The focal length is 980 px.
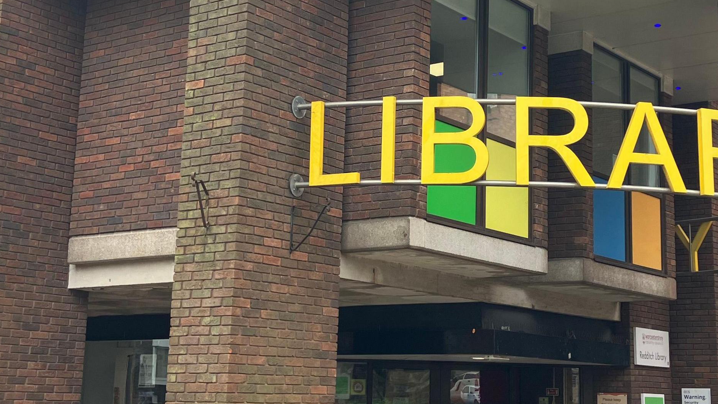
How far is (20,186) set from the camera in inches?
397

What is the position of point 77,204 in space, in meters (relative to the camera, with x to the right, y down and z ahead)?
(-2.91, 0.04, 10.39)

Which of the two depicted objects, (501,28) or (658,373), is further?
(658,373)

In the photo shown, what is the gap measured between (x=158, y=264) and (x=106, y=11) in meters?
3.01

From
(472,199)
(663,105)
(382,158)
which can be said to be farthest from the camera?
(663,105)

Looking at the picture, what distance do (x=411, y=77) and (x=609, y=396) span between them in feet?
22.1

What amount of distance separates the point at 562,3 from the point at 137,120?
15.5ft

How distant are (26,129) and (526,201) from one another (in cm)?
522

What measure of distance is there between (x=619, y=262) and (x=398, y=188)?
4.09 meters

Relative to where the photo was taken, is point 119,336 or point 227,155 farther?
point 119,336

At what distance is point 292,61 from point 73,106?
303cm

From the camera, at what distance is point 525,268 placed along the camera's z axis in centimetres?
1006

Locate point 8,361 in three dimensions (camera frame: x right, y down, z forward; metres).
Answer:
(-3.41, 1.56, 9.69)

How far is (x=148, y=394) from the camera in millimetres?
13020

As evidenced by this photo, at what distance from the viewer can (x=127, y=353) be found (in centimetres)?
1330

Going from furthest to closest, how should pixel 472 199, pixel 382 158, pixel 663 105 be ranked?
pixel 663 105
pixel 472 199
pixel 382 158

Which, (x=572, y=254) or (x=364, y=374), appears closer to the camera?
(x=572, y=254)

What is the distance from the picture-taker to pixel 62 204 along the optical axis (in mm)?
10403

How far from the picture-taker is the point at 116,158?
1017 centimetres

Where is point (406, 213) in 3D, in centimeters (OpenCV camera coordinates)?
(43, 10, 878)

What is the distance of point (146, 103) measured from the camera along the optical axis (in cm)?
1006

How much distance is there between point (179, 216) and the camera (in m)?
8.63

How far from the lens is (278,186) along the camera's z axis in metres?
8.59
